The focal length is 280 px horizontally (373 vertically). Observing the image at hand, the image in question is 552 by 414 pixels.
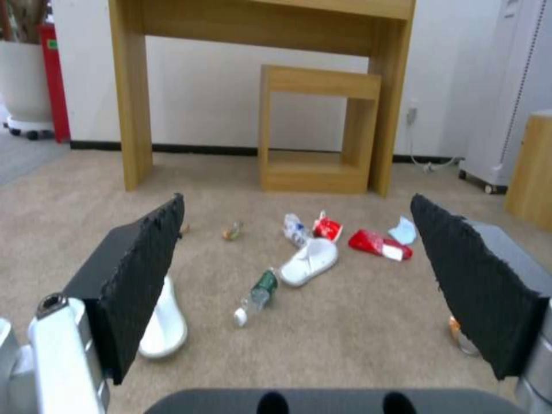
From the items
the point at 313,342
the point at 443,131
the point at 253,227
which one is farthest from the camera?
the point at 443,131

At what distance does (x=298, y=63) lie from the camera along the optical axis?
6.171 feet

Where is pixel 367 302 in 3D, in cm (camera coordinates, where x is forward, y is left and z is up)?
(80.2, -26.5, -21.2)

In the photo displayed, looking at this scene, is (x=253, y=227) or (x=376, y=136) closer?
(x=253, y=227)

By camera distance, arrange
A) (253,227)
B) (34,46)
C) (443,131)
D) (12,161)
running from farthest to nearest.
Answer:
(443,131), (34,46), (12,161), (253,227)

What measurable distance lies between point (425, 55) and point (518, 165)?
898 millimetres

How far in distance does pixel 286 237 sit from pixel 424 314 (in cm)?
50.0

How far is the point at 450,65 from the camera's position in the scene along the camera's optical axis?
201.6cm

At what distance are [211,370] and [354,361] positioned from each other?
1.059ft

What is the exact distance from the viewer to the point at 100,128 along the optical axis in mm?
1792

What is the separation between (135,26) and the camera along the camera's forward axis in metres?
1.338

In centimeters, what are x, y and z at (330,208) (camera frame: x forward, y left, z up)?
(133.0, -26.2, -0.7)

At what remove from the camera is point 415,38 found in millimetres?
1942

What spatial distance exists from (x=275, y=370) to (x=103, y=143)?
1776 mm

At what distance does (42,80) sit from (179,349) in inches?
80.17

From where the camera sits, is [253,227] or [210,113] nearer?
[253,227]

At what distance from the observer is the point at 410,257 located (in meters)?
1.005

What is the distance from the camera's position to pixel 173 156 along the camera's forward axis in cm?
183.5

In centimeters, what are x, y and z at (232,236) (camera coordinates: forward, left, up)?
(101.9, 16.6, -8.2)

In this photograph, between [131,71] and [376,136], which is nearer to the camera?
[131,71]

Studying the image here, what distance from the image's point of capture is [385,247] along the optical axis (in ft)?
3.296

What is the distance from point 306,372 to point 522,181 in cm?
147.6

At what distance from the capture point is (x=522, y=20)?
1509 mm
